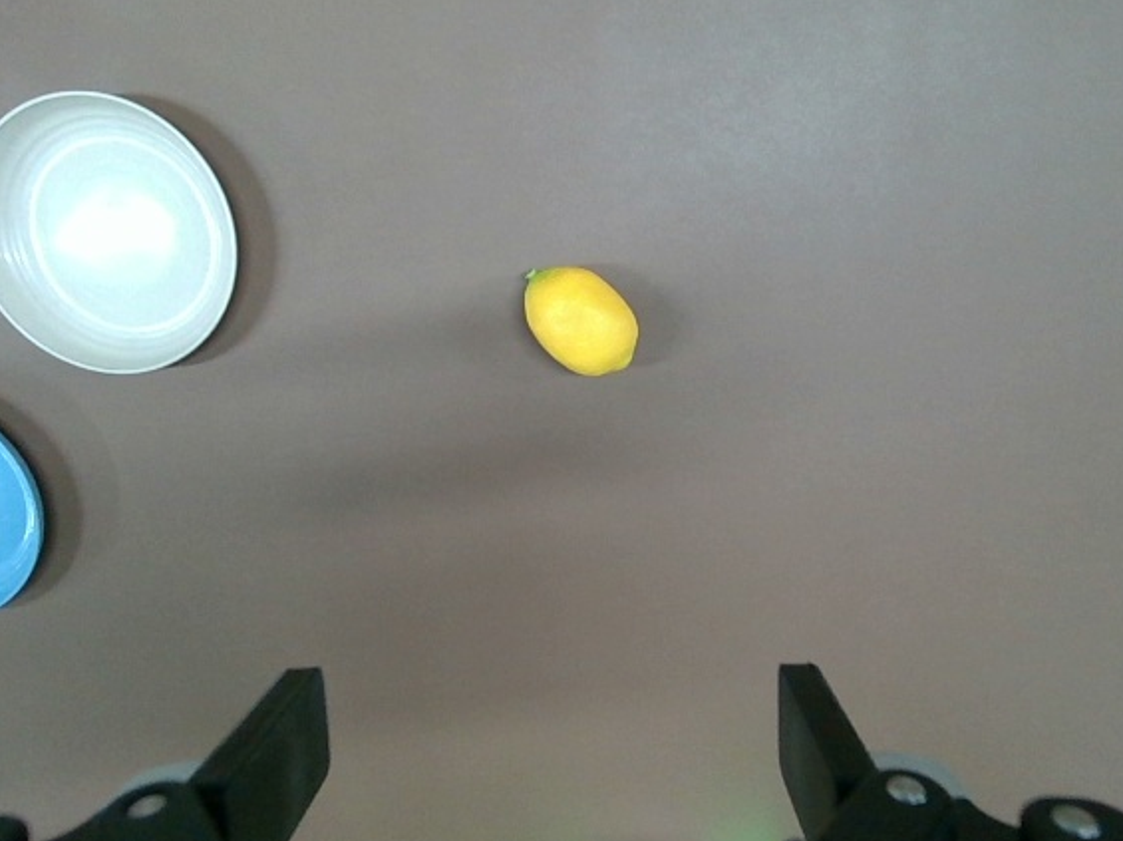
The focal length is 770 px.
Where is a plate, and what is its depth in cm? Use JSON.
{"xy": [98, 223], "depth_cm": 56.6}
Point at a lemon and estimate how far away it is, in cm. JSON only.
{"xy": [581, 319], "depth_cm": 50.8}
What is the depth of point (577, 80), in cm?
52.9
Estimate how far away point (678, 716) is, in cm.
64.3
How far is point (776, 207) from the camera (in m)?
0.542
